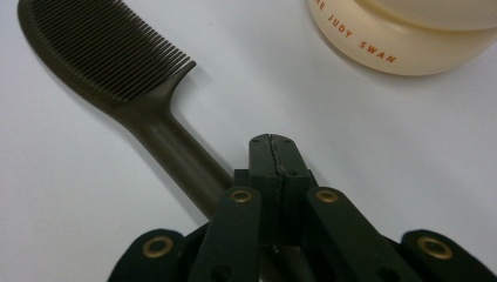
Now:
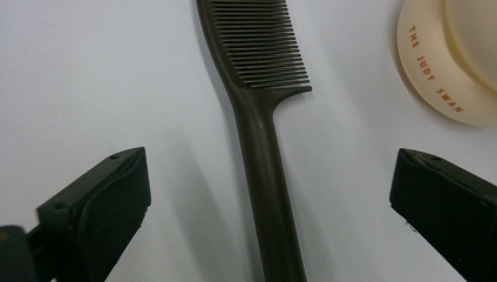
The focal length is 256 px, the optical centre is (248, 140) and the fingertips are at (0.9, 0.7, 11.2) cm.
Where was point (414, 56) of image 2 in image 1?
[325, 18]
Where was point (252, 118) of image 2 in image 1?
[150, 123]
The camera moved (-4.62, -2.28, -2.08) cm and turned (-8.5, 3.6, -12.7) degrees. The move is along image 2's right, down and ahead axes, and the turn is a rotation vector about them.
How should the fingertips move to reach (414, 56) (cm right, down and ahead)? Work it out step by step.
In image 1: (325, 18)
Lens distortion: small
Without the rotation = (325, 18) rotated by (8.5, -3.6, 12.7) degrees = (344, -9)
Disparity in x = 344 - 414 = -70 px
Pixels from centre = 344 - 248 = 96 px
Depth = (focal length * move right - pixels from centre * move ahead) / disparity = (256 * (-4.62) - 96 * (-2.08)) / (-70) = (-1182.72 - (-199.68)) / (-70) = -983.04 / (-70) = 14.0 cm
Right of the camera = (x - centre x) * depth / focal length = (414 - 248) * 14.0 / 256 = 9.1 cm
Down from the camera = (y - centre y) * depth / focal length = (56 - 140) * 14.0 / 256 = -4.6 cm
From the fingertips = (right, down, depth) - fingertips = (9.1, -4.6, 14.0) - (0.9, 0.7, 11.2) = (8.2, -5.3, 2.8) cm
Would closing now pinch that exact spot? no
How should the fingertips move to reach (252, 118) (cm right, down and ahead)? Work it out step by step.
In image 1: (150, 123)
Lens distortion: small
Without the rotation = (150, 123) rotated by (8.5, -3.6, 12.7) degrees = (139, 59)
Disparity in x = 139 - 252 = -113 px
Pixels from centre = 139 - 248 = -109 px
Depth = (focal length * move right - pixels from centre * move ahead) / disparity = (256 * (-4.62) - (-109) * (-2.08)) / (-113) = (-1182.72 - 226.72) / (-113) = -1409.44 / (-113) = 12.5 cm
Right of the camera = (x - centre x) * depth / focal length = (252 - 248) * 12.5 / 256 = 0.2 cm
Down from the camera = (y - centre y) * depth / focal length = (118 - 140) * 12.5 / 256 = -1.1 cm
From the fingertips = (right, down, depth) - fingertips = (0.2, -1.1, 12.5) - (0.9, 0.7, 11.2) = (-0.7, -1.8, 1.3) cm
Would closing now pinch that exact spot? no
